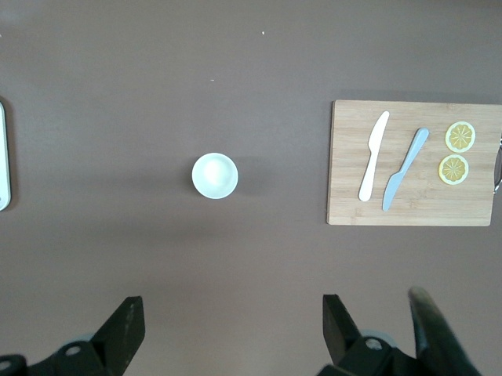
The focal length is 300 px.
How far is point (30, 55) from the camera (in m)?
0.546
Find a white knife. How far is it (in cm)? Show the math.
Pixel: (377, 133)
Edges: (362, 200), (382, 113)
Span in pixels = √((382 - 362)² + (200 - 113)²) = 89 px
Real span ≈ 16.7 cm
Distance from the camera = focal length × real span / span in pixels = 300 × 16.7 / 89 = 56.3 cm
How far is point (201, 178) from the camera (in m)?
0.544
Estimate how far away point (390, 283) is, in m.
0.618
